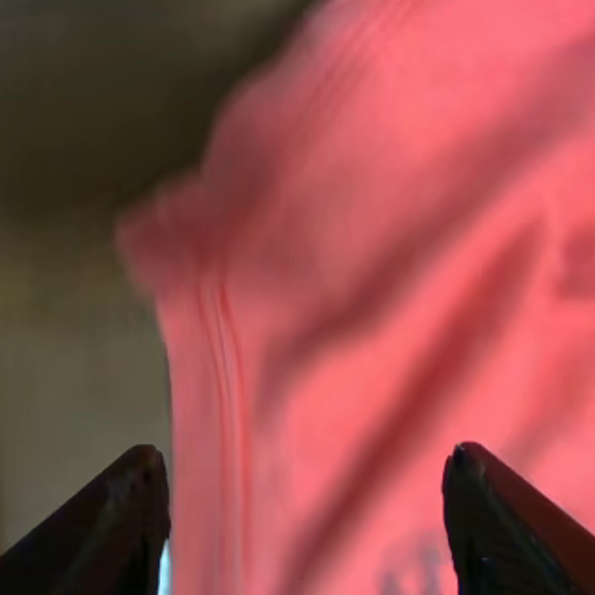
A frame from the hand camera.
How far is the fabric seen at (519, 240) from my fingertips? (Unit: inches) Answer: ~4.8 inches
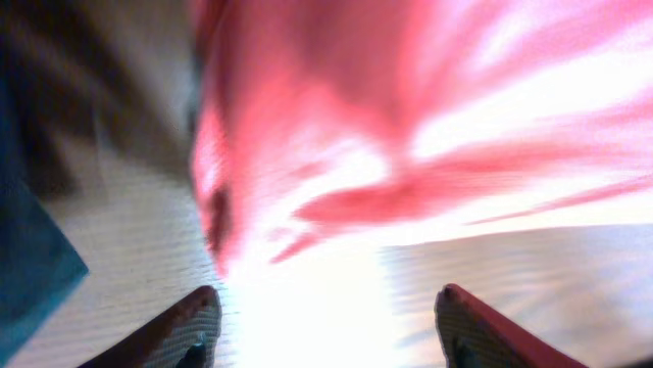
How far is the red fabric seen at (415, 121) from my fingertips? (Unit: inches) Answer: ~2.6 inches
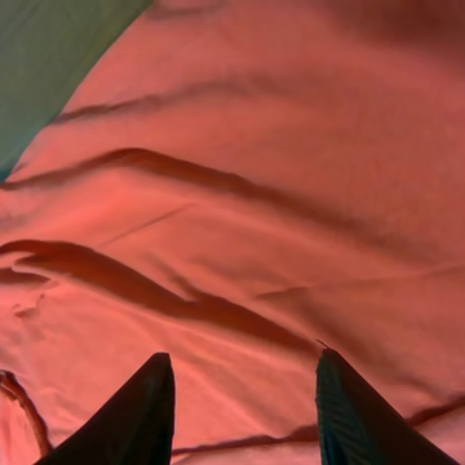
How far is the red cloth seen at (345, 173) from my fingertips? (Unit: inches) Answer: ~5.7 inches
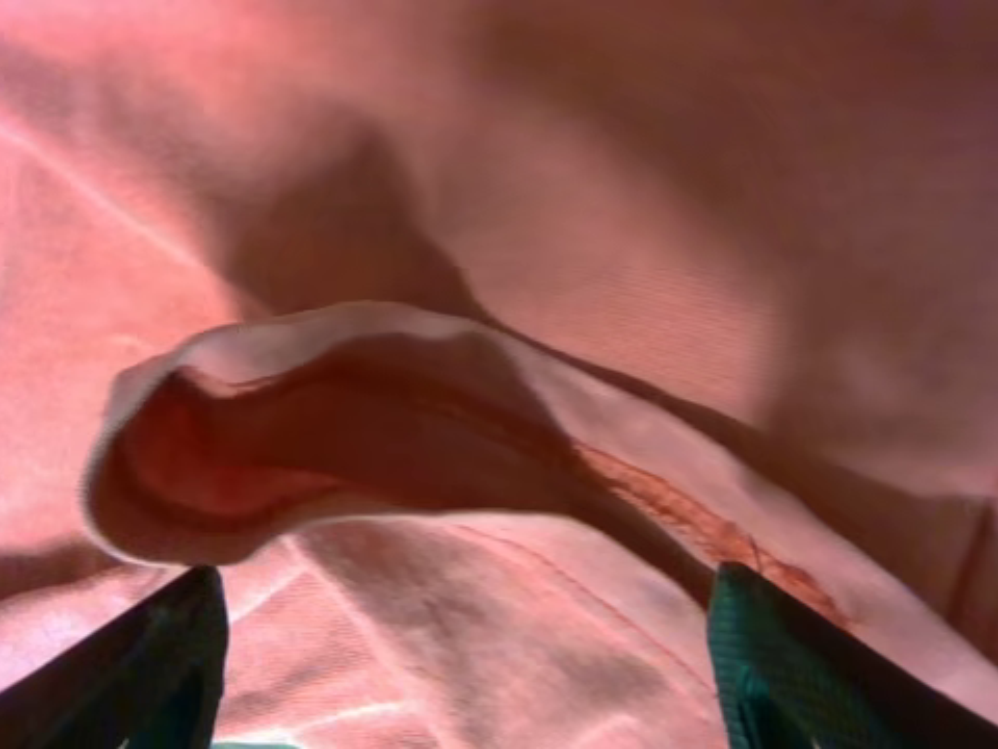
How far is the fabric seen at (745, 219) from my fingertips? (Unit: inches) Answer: ~2.8 inches
